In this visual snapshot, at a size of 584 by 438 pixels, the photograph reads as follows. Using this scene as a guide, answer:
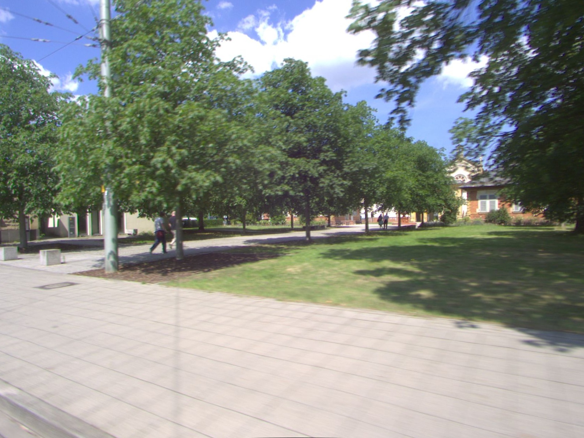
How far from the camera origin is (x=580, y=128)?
41.3 ft

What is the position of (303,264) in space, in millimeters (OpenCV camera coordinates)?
(311, 1193, 9786)

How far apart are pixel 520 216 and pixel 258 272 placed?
4410 cm

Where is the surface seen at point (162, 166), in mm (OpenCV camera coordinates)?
(-3062, -1193, 8542)

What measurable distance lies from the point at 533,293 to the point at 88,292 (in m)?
8.11

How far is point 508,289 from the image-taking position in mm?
6003

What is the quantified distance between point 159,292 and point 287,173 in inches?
425

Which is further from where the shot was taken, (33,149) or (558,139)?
(33,149)

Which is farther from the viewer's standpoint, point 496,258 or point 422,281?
point 496,258

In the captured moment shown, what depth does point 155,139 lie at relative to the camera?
405 inches

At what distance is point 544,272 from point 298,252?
7761mm

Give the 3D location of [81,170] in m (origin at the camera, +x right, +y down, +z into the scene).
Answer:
(-5.77, -1.28, 9.93)

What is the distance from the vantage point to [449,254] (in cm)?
1137

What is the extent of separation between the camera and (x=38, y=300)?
6.61 meters

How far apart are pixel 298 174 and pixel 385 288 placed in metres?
11.6

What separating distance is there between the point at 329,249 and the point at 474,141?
265 inches

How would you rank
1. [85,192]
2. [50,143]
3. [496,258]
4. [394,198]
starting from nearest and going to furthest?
[496,258], [85,192], [50,143], [394,198]

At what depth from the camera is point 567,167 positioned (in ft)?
39.5

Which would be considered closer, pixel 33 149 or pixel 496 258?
pixel 496 258

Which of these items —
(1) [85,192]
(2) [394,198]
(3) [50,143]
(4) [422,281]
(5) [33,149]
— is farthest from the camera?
(2) [394,198]

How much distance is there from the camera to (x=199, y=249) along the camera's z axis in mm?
16778

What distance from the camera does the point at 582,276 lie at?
7.04 metres

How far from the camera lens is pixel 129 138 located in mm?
9398
